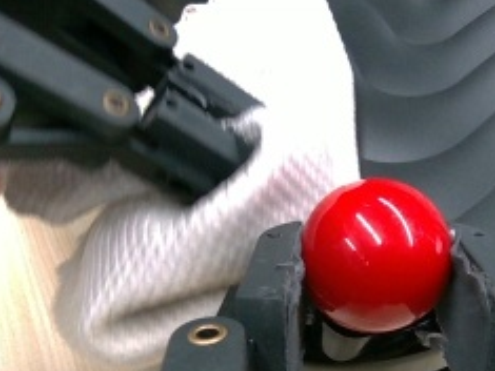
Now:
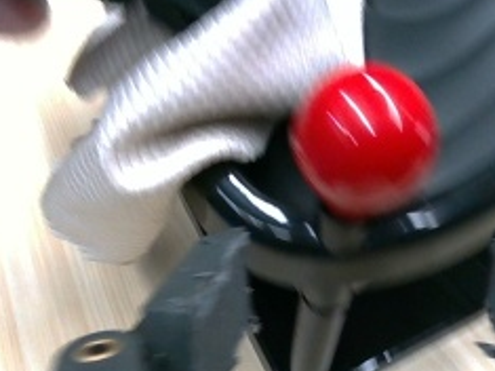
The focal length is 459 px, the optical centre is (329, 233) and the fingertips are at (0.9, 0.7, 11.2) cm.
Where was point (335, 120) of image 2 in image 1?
[342, 238]
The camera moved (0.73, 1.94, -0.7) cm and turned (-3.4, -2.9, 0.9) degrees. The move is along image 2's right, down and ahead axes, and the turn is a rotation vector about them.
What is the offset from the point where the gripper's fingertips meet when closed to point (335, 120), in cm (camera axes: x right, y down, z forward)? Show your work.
Match in image 1: (342, 238)
Lens distortion: small
Corrected for the turn = (342, 238) rotated by (3.4, 2.9, -0.9) degrees = (365, 210)
Disparity in y = 210 − 120 = 90 px
Pixels from centre = 210 − 233 = -23 px
Depth = (focal length × move down − pixels from centre × move ahead) ÷ disparity = (459 × 1.94 − (-23) × (-0.7)) ÷ 90 = (890.46 − 16.1) ÷ 90 = 874.36 ÷ 90 = 9.7 cm
Right of the camera = (x − centre x) × depth ÷ focal length = (335 − 329) × 9.7 ÷ 459 = 0.1 cm
Down from the camera = (y − centre y) × depth ÷ focal length = (120 − 233) × 9.7 ÷ 459 = -2.4 cm
From the fingertips = (right, down, depth) − fingertips = (0.1, -2.4, 9.7) − (0.9, 0.7, 11.2) = (-0.8, -3.1, -1.5) cm
Is that point where the fingertips would close? no
